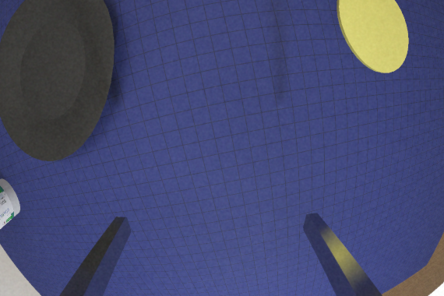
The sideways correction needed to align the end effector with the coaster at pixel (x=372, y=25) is 15 centimetres right.
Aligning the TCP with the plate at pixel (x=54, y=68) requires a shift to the left.
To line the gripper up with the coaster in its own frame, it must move 15 centimetres up.
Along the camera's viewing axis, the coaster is 13 centimetres out.
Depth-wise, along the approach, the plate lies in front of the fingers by 7 centimetres.
